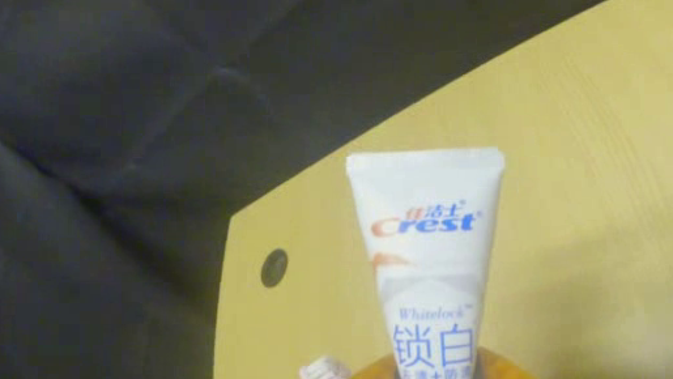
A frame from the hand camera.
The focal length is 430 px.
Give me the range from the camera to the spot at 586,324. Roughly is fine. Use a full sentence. Looking through the camera, the spot at 586,324 is about 24 centimetres away.
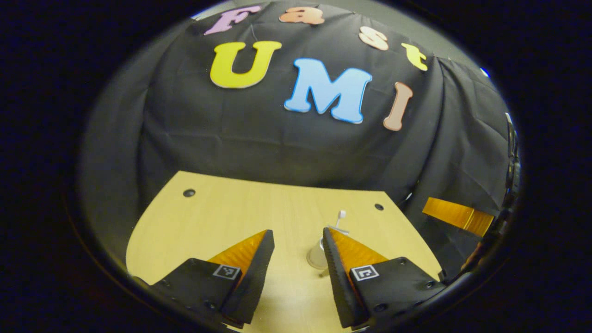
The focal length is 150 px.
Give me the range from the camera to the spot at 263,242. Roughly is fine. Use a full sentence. Looking through the camera, the spot at 263,242 is about 11 centimetres away.
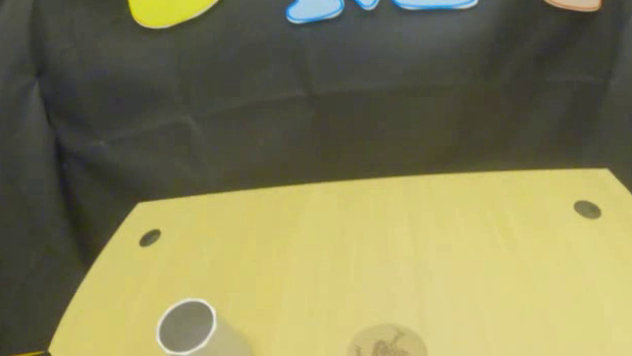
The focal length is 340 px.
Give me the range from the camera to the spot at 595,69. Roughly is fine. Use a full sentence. Looking through the camera, the spot at 595,69 is about 48 centimetres away.
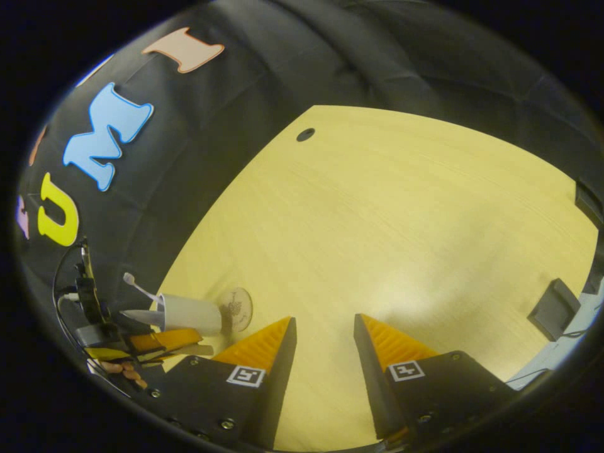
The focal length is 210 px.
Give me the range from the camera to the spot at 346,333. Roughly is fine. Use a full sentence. Looking through the camera, the spot at 346,333 is about 20 centimetres away.
